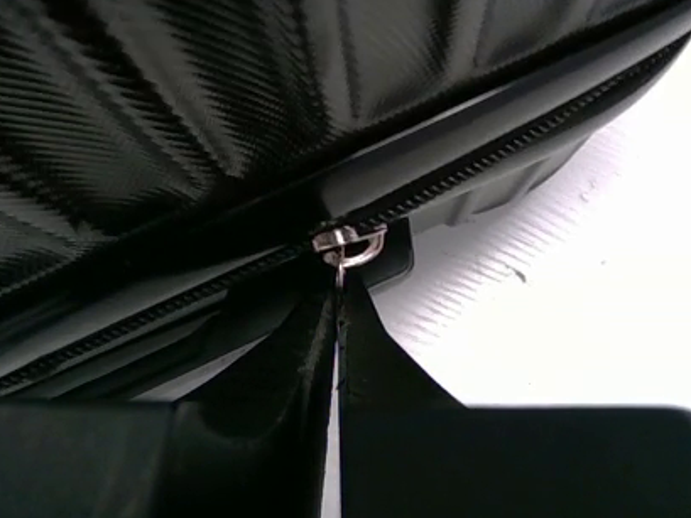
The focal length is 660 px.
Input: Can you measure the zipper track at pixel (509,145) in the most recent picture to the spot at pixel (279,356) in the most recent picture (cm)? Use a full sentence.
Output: The estimated distance from the spot at pixel (279,356) in the most recent picture to the zipper track at pixel (509,145) in the most recent picture is 6.9 cm.
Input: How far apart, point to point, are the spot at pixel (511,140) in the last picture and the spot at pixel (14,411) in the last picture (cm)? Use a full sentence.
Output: The real-world distance between the spot at pixel (511,140) in the last picture and the spot at pixel (14,411) in the last picture is approximately 11.7 cm.
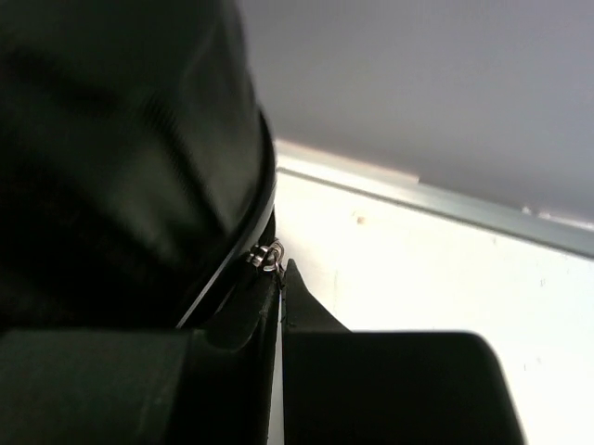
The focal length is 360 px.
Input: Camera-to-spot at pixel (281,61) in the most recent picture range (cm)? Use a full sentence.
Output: Seen from the camera, the spot at pixel (281,61) in the most recent picture lies at a depth of 24.6 cm.
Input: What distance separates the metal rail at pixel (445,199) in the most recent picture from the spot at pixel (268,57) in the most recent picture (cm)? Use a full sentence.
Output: From the metal rail at pixel (445,199) in the most recent picture to the spot at pixel (268,57) in the most recent picture it is 17.0 cm.
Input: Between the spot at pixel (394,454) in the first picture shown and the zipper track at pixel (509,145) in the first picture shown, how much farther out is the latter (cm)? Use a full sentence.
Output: The distance from the camera to the zipper track at pixel (509,145) in the first picture shown minus the distance to the spot at pixel (394,454) in the first picture shown comes out to 10.4 cm.
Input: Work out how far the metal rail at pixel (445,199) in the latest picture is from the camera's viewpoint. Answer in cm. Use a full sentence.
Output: Judging by eye, the metal rail at pixel (445,199) in the latest picture is 28.6 cm from the camera.
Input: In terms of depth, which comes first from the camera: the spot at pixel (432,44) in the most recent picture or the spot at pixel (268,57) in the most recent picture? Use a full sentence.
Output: Out of the spot at pixel (432,44) in the most recent picture and the spot at pixel (268,57) in the most recent picture, closest to the camera is the spot at pixel (432,44) in the most recent picture.
